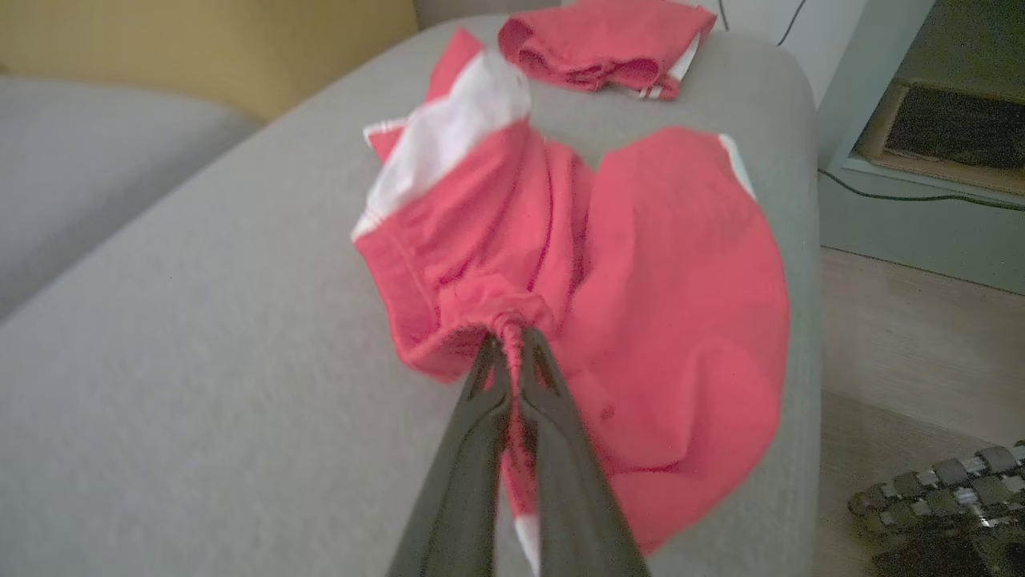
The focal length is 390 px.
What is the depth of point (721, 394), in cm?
13.4
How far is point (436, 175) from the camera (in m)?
0.181
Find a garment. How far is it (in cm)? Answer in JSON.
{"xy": [585, 45], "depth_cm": 35.6}
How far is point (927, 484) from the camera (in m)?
0.324
